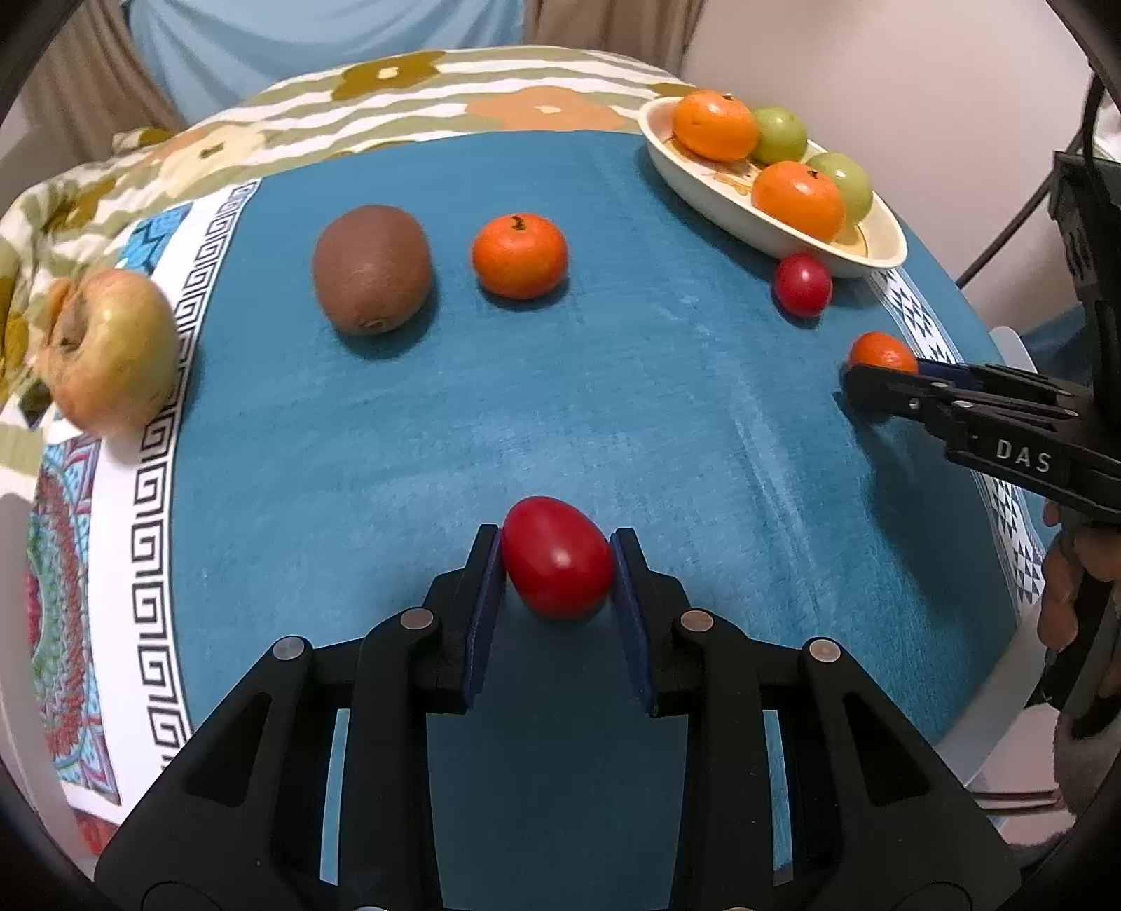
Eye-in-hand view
From the camera's view, does putting your hand on the right side of the red tomato located at <554, 551> and pushing move the red tomato located at <554, 551> toward the kiwi?
(a) no (b) yes
=> (b) yes
Say the kiwi is blown rightward. Does it drift toward the edge or the middle of the image?
(a) the middle (b) the edge
=> (a) the middle
If I push the blue cloth located at <340, 472> from its left side, will it move toward the centre or away from the centre of the photo?
(a) away from the centre (b) toward the centre
=> (b) toward the centre
